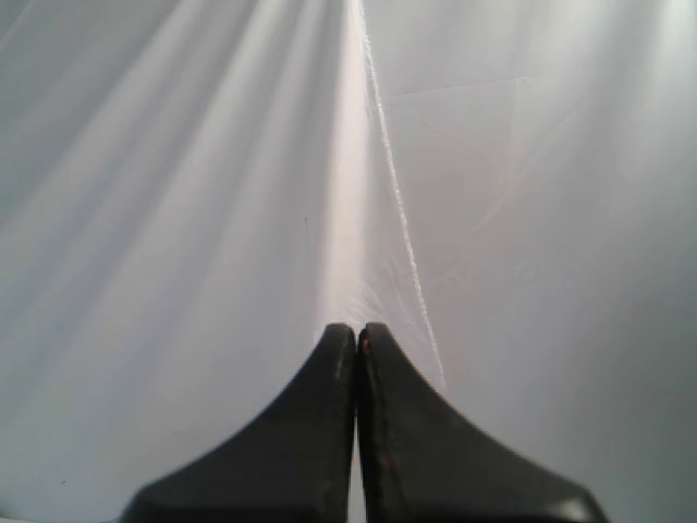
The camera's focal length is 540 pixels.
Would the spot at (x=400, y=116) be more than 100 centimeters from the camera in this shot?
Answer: Nope.
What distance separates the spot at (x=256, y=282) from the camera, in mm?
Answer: ~756 millimeters.
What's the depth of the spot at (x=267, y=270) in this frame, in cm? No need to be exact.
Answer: ~75 centimeters.
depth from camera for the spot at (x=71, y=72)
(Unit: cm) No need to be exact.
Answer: ~79 centimeters.
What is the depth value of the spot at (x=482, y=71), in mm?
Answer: ~726 millimeters.
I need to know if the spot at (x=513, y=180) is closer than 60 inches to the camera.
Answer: Yep.
